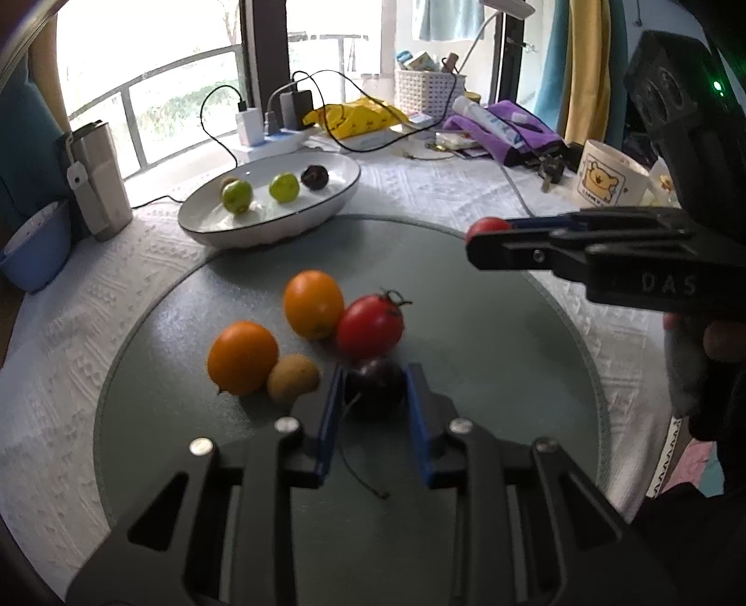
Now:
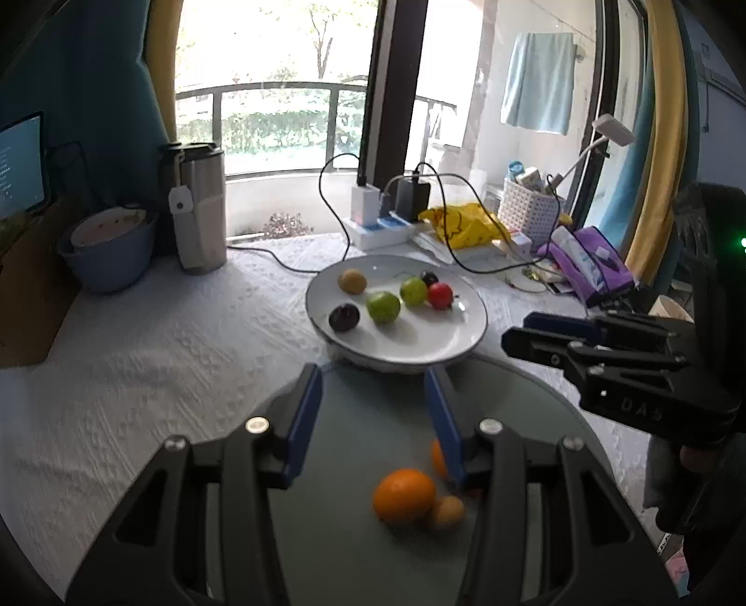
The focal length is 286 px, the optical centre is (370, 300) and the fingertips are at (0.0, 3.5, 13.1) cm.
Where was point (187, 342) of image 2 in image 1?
[96, 291]
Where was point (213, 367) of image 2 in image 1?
[112, 300]
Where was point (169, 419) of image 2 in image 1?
[78, 357]
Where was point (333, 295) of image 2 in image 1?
[207, 203]
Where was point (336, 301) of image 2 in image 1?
[210, 206]
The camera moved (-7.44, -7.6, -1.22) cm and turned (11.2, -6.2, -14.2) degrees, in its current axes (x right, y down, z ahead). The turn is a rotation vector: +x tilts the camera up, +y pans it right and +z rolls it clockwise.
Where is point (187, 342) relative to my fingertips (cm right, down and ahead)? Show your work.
Same point in image 1: (96, 291)
Lens distortion: too large to triangulate
Depth by eye: about 23.3 cm
Right of the camera: about -17.7 cm
Down from the camera: about 4.1 cm
Offset = (right, down, depth) - fingertips = (-17.7, 4.1, 23.3) - (0.0, 3.5, 13.1) = (-17.7, 0.6, 10.2) cm
Would the fingertips close on that exact spot? no
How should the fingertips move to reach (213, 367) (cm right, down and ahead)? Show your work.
Same point in image 1: (112, 300)
Lens distortion: too large to triangulate
Depth by eye: about 21.7 cm
Right of the camera: about -13.7 cm
Down from the camera: about 5.8 cm
Offset = (right, down, depth) - fingertips = (-13.7, 5.8, 21.7) - (0.0, 3.5, 13.1) = (-13.7, 2.3, 8.6) cm
Would the fingertips close on that exact spot? no
